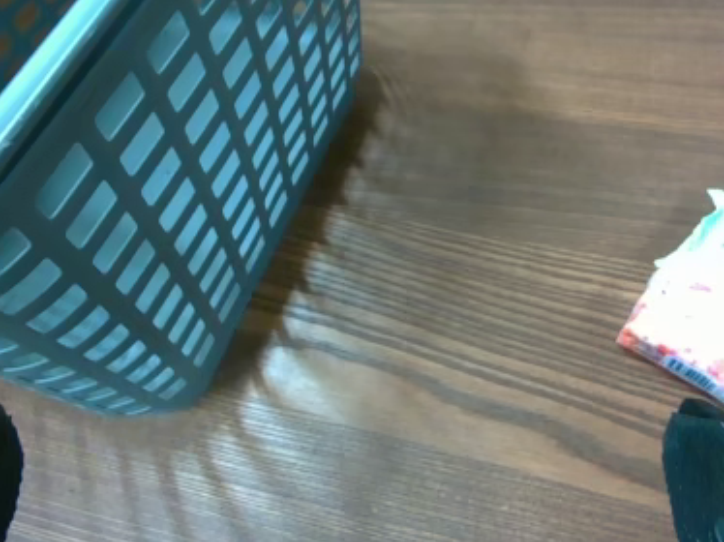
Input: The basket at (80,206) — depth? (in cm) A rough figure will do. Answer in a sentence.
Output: I'd estimate 23 centimeters.
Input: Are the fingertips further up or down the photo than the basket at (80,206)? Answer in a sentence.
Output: The fingertips are further down in the photo.
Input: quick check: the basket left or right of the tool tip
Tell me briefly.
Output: Left, as far as I can tell.
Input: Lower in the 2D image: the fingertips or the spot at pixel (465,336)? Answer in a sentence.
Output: In the 2D image, the fingertips appear lower than the spot at pixel (465,336).
